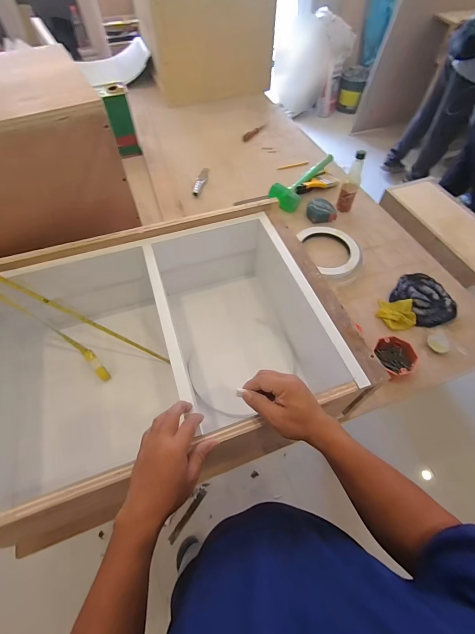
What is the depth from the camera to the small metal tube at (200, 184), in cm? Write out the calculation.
Edges: (207, 168), (193, 196)
Physical size across the view ≈ 11.9 cm
Size in the image = sqrt((207 - 193)^2 + (196 - 168)^2) = 31 px
Focal length ≈ 300 px
Depth = focal length * physical size / size in the image = 300 * 11.9 / 31 = 115.2 cm
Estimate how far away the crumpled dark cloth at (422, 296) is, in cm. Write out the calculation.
Edges: (400, 277), (450, 321)
Physical size across the view ≈ 18.5 cm
Size in the image = sqrt((450 - 400)^2 + (321 - 277)^2) = 67 px
Depth = focal length * physical size / size in the image = 300 * 18.5 / 67 = 82.8 cm
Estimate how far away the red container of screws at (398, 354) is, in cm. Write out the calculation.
Edges: (382, 337), (408, 373)
Physical size across the view ≈ 10.6 cm
Size in the image = sqrt((408 - 382)^2 + (373 - 337)^2) = 44 px
Depth = focal length * physical size / size in the image = 300 * 10.6 / 44 = 72.3 cm
